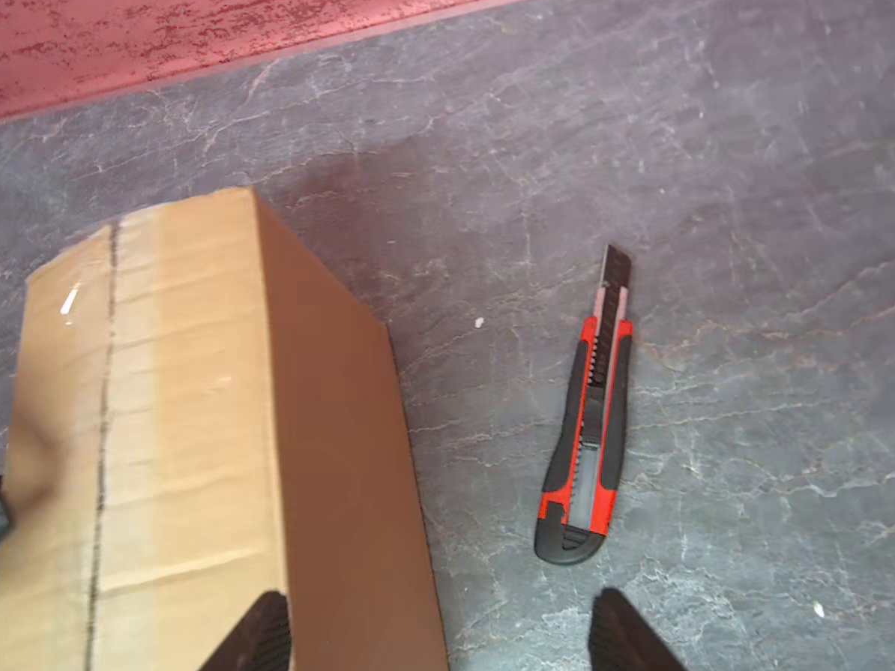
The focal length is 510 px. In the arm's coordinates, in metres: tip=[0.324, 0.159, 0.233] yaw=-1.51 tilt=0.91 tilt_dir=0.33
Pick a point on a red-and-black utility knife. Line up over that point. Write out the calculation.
Red-and-black utility knife: at (583, 473)
Where the gripper would land: (553, 578)
Error right in the picture ≈ 0.024 m
Error up in the picture ≈ 0.052 m
Picture right, in the arm's axes = (cos(yaw), sin(yaw)) = (cos(-1.51), sin(-1.51)) = (0.061, -0.998)
Picture up, in the arm's axes = (-sin(yaw), cos(yaw)) = (0.998, 0.061)
Move = error right * picture right + error up * picture up = 0.024 * (0.061, -0.998) + 0.052 * (0.998, 0.061) = (0.053, -0.021) m
Goal = tip + move = (0.324, 0.159) + (0.053, -0.021) = (0.377, 0.138) m
Length of the move = sqrt(0.053^2 + (-0.021)^2) = 0.057 m
Lined up already (within 0.02 m)? 0.057 >= 0.02, so no
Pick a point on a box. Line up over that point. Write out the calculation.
Box: at (208, 448)
Where the gripper would land: (553, 578)
Error right in the picture ≈ -0.103 m
Error up in the picture ≈ 0.046 m
Picture right, in the arm's axes = (cos(yaw), sin(yaw)) = (cos(-1.51), sin(-1.51)) = (0.061, -0.998)
Picture up, in the arm's axes = (-sin(yaw), cos(yaw)) = (0.998, 0.061)
Move = error right * picture right + error up * picture up = -0.103 * (0.061, -0.998) + 0.046 * (0.998, 0.061) = (0.040, 0.106) m
Goal = tip + move = (0.324, 0.159) + (0.040, 0.106) = (0.364, 0.265) m
Length of the move = sqrt(0.040^2 + 0.106^2) = 0.113 m
Lined up already (within 0.02 m)? 0.113 >= 0.02, so no
